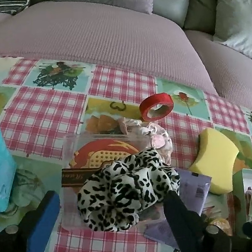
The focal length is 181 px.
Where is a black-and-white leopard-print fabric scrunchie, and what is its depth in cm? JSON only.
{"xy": [128, 195], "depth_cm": 12.0}
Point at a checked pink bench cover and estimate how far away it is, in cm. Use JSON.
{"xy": [105, 244], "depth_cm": 18.7}
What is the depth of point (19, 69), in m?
0.305
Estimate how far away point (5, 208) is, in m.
0.180
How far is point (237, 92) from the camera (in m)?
0.431
